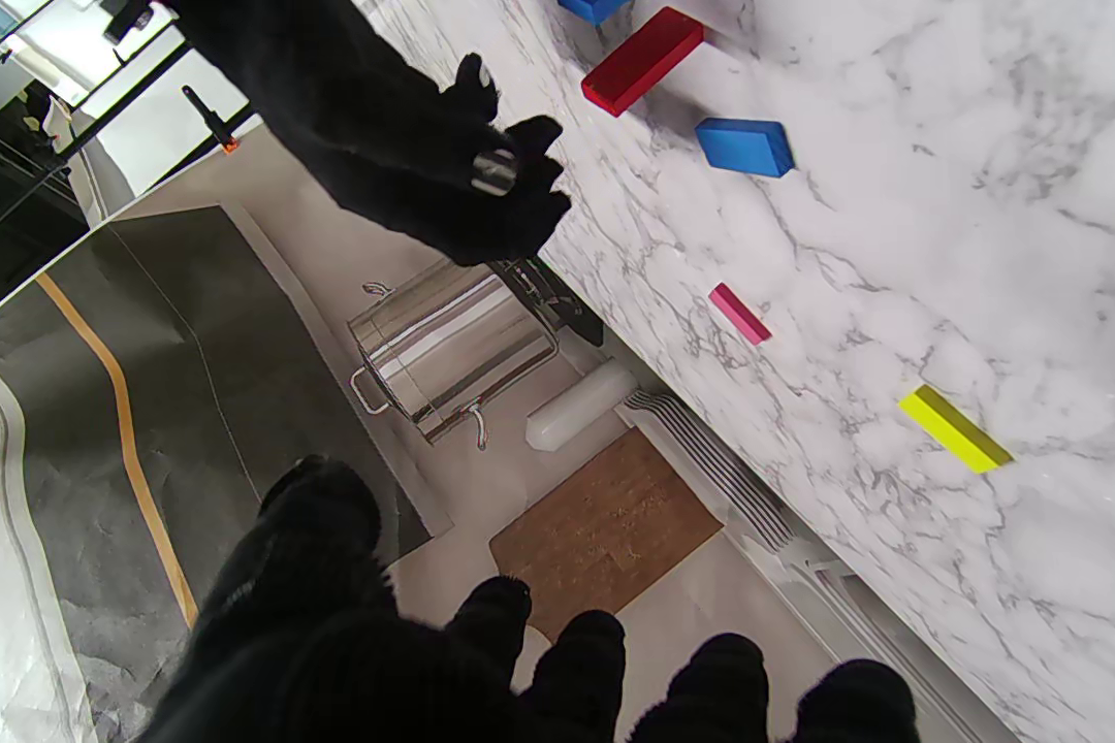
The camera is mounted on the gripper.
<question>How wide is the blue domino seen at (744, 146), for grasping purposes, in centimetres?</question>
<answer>2.0cm</answer>
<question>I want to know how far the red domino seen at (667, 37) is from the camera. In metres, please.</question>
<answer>0.203m</answer>
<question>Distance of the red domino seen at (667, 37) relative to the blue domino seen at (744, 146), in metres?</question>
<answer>0.049m</answer>
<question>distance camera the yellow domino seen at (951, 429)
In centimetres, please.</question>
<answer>23.9cm</answer>
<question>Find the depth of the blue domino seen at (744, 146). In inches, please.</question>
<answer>8.6in</answer>
